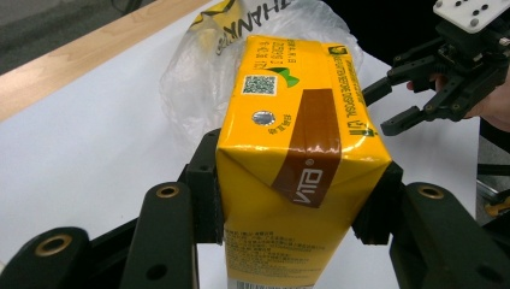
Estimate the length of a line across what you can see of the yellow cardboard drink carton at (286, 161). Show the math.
Physical span ≈ 4.5 cm
Opposite edges: (217, 161), (389, 161)
Span in the image = 389 - 217 = 172 px
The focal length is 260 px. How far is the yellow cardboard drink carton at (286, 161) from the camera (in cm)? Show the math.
Distance = focal length * physical span / span in the image = 260 * 4.5 / 172 = 6.8 cm
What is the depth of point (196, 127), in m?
0.244
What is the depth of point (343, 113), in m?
0.077
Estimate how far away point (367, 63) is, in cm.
46.6
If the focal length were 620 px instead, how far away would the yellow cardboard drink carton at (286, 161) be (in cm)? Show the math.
Distance = focal length * physical span / span in the image = 620 * 4.5 / 172 = 16.2 cm
